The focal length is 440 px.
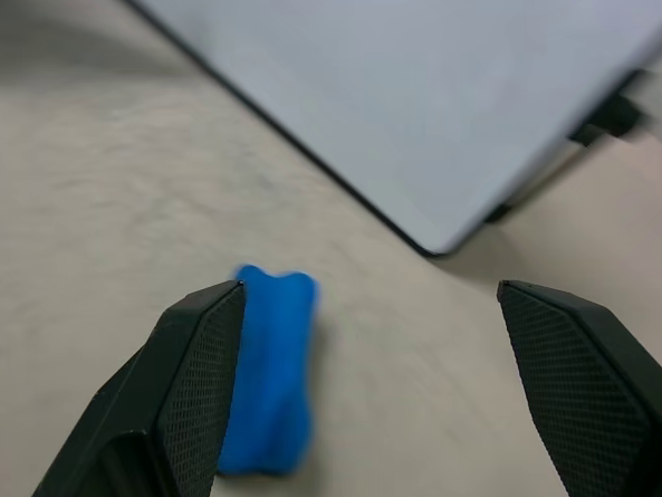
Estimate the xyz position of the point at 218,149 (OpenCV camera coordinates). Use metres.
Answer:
(-0.058, -0.052, 0.228)

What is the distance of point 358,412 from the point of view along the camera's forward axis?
170mm

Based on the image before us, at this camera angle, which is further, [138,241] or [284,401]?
[138,241]

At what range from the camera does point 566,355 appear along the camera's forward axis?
0.076 meters

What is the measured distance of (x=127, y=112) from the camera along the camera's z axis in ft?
0.703

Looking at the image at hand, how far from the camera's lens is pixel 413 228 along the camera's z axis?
0.242 m

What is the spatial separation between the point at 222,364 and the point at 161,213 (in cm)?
12.0

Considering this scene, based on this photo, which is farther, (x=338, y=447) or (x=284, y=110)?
(x=284, y=110)

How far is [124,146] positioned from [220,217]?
0.055 meters

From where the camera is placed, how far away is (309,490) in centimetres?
14.2

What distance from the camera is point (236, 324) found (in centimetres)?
9.6

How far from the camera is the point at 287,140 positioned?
0.257 m

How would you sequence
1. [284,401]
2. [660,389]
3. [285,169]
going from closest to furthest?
[660,389]
[284,401]
[285,169]

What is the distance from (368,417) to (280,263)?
76 mm

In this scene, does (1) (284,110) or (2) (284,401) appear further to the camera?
(1) (284,110)

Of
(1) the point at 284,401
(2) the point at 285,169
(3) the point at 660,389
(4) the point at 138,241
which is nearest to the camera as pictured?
(3) the point at 660,389

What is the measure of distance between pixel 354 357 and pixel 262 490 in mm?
65

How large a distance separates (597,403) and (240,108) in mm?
235

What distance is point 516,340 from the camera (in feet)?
0.318

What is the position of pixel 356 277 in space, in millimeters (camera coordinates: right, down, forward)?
(12, 14, 215)

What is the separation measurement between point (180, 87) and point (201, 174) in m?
0.067

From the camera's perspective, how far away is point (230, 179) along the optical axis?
0.716 ft

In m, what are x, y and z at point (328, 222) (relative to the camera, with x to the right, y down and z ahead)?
(-0.001, -0.013, 0.230)
